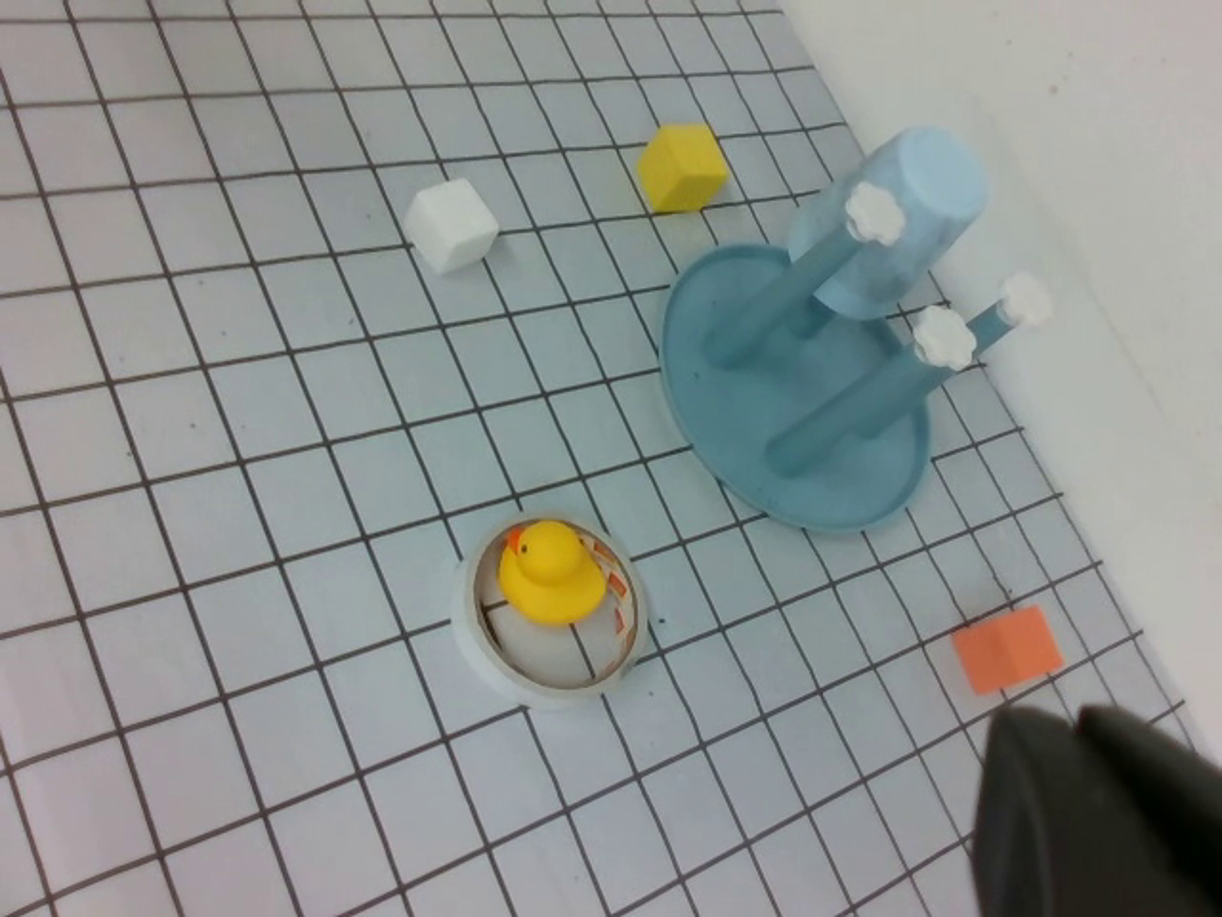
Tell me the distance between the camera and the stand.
622 mm
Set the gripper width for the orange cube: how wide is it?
52 mm
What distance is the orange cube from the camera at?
632 mm
